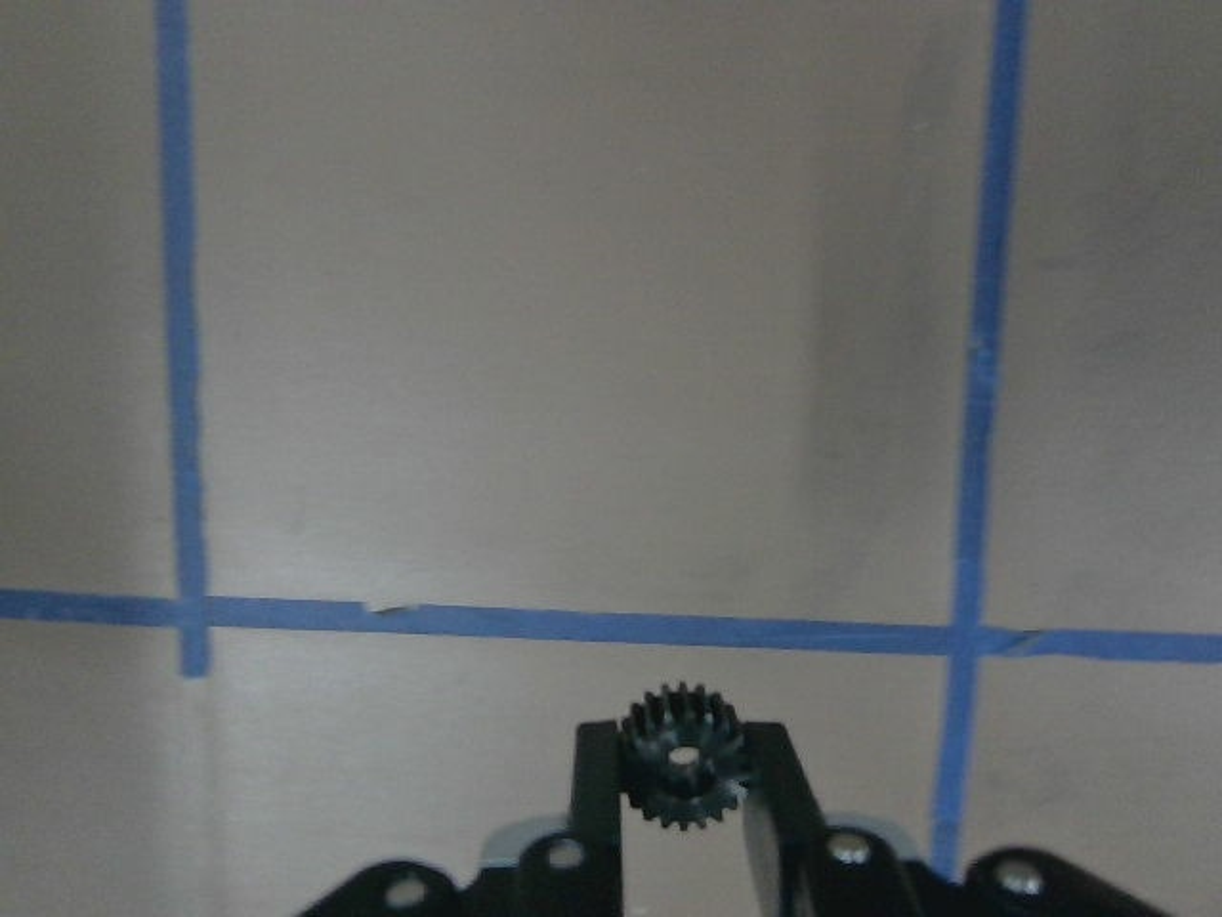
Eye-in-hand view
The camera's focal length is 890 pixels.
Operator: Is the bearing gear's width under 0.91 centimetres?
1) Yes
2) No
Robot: 2
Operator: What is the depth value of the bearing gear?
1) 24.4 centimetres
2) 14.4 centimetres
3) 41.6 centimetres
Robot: 2
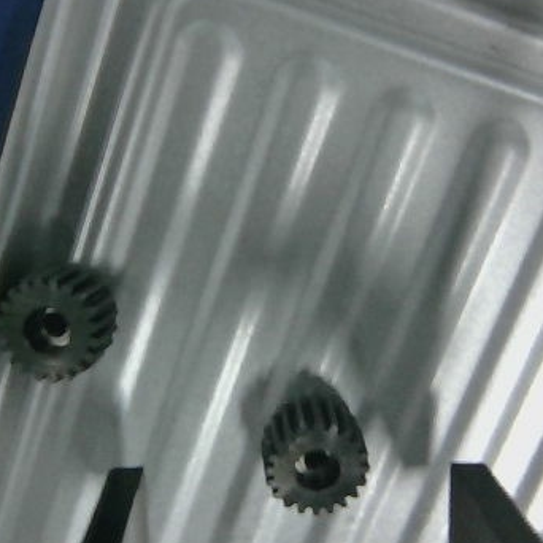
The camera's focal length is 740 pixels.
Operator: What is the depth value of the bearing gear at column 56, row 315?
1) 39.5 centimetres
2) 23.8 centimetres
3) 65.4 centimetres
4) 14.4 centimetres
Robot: 4
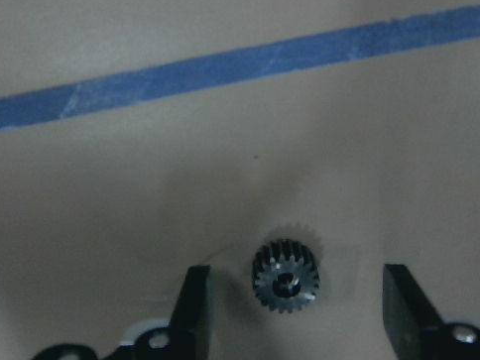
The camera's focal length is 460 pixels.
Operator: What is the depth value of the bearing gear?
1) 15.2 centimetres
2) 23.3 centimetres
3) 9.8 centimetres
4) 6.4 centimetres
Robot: 1
